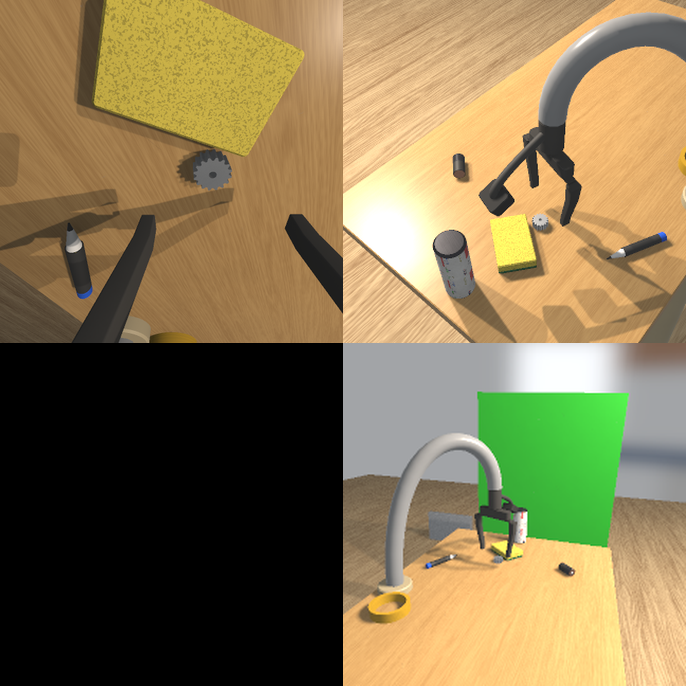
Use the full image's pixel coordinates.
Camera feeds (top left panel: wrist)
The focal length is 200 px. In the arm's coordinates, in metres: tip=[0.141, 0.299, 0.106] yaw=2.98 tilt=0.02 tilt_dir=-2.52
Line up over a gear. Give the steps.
Gear: at (210, 165)
Going straight down, the gripper lands at: (213, 186)
Error right in the image ≈ -0.007 m
Error up in the image ≈ 0.031 m
Image right, in the arm's axes = (cos(yaw), sin(yaw)) = (cos(2.98), sin(2.98)) = (-0.987, 0.161)
Image up, in the arm's axes = (-sin(yaw), cos(yaw)) = (-0.161, -0.987)
Move = error right × image right + error up × image up = -0.007 × (-0.987, 0.161) + 0.031 × (-0.161, -0.987) = (0.002, -0.032) m
Target = tip + move = (0.141, 0.299) + (0.002, -0.032) = (0.143, 0.267) m
Length of the move = √(0.002² + (-0.032)²) = 0.032 m
Lined up before moving (within 0.02 m)? 0.032 ≥ 0.02, so no
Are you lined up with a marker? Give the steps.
Marker: at (78, 264)
Going straight down, the gripper lands at: (213, 186)
Error right in the image ≈ -0.139 m
Error up in the image ≈ -0.086 m
Image right, in the arm's axes = (cos(yaw), sin(yaw)) = (cos(2.98), sin(2.98)) = (-0.987, 0.161)
Image up, in the arm's axes = (-sin(yaw), cos(yaw)) = (-0.161, -0.987)
Move = error right × image right + error up × image up = -0.139 × (-0.987, 0.161) + (-0.086) × (-0.161, -0.987) = (0.151, 0.063) m
Target = tip + move = (0.141, 0.299) + (0.151, 0.063) = (0.292, 0.362) m
Length of the move = √(0.151² + 0.063²) = 0.164 m
Lined up (within 0.02 m)? 0.164 ≥ 0.02, so no
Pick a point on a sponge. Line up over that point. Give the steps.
Sponge: at (190, 71)
Going straight down, the gripper lands at: (213, 186)
Error right in the image ≈ -0.023 m
Error up in the image ≈ 0.098 m
Image right, in the arm's axes = (cos(yaw), sin(yaw)) = (cos(2.98), sin(2.98)) = (-0.987, 0.161)
Image up, in the arm's axes = (-sin(yaw), cos(yaw)) = (-0.161, -0.987)
Move = error right × image right + error up × image up = -0.023 × (-0.987, 0.161) + 0.098 × (-0.161, -0.987) = (0.007, -0.100) m
Target = tip + move = (0.141, 0.299) + (0.007, -0.100) = (0.148, 0.199) m
Length of the move = √(0.007² + (-0.100)²) = 0.100 m
Lined up before moving (within 0.02 m)? 0.100 ≥ 0.02, so no
